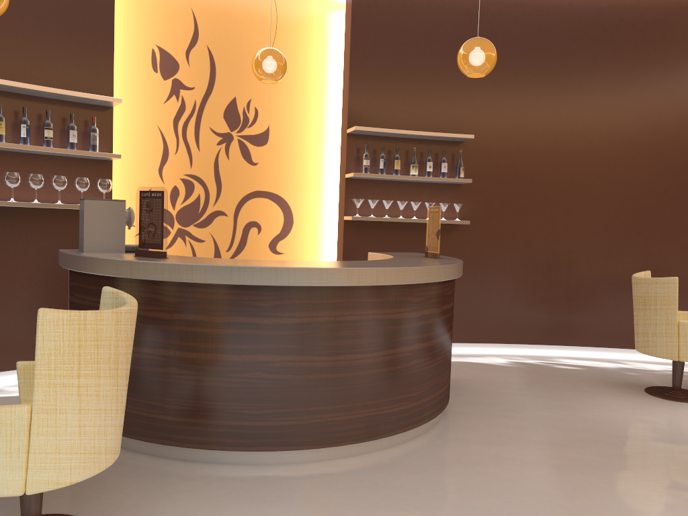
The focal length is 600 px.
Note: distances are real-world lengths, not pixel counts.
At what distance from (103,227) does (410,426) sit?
2.29 m

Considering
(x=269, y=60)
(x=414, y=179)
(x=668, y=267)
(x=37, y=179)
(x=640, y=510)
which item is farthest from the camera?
(x=668, y=267)

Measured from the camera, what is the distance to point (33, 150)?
4.42 metres

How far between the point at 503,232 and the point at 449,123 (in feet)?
4.25

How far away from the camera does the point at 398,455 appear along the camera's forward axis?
11.4 feet

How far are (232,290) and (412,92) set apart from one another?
373 cm

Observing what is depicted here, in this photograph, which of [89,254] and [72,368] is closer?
[72,368]

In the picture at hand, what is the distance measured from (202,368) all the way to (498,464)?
1.75m

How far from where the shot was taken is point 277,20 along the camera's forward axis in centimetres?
636

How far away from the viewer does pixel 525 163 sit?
6335 mm

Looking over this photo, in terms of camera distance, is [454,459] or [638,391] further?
[638,391]

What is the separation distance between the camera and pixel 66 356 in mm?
2078

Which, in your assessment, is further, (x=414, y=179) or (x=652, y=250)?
(x=652, y=250)

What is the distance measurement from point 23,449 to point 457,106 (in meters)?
5.26

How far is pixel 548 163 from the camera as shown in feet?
20.8

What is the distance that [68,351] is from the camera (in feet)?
6.82

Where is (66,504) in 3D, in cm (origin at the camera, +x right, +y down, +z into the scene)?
(-128, 114, 275)

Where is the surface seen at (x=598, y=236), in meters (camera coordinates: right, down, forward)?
(2.72, -0.23, 6.37)

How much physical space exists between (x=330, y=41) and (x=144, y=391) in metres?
4.69

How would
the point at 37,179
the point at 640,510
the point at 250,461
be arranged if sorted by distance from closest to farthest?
1. the point at 640,510
2. the point at 250,461
3. the point at 37,179

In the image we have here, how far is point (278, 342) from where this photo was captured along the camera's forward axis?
321cm

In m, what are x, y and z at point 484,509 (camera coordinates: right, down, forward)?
(0.67, 1.20, 2.85)

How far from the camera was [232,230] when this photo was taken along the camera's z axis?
248 inches
